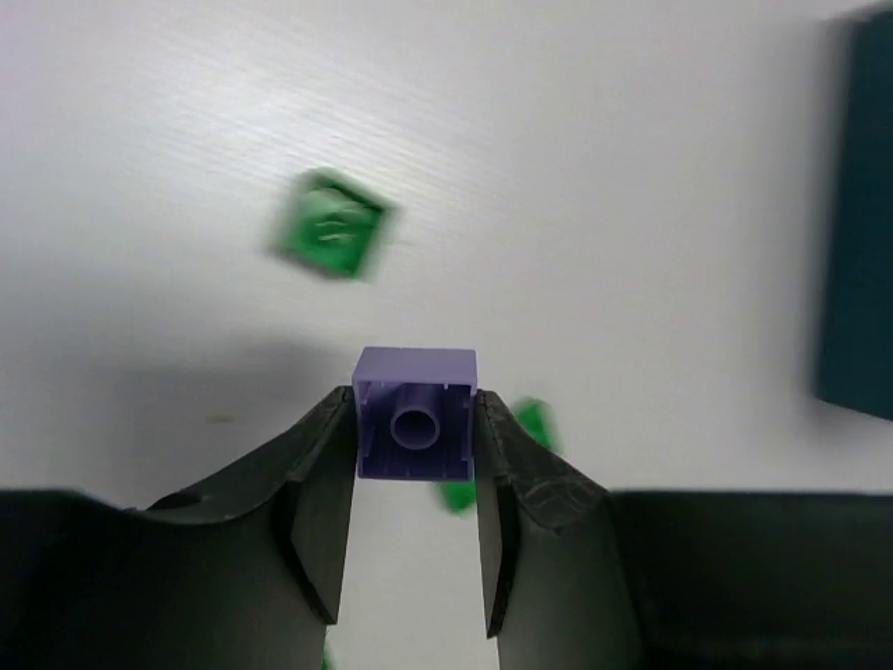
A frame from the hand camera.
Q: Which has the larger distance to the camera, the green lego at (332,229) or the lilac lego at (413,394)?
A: The green lego
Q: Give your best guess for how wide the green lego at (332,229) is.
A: Approx. 0.032 m
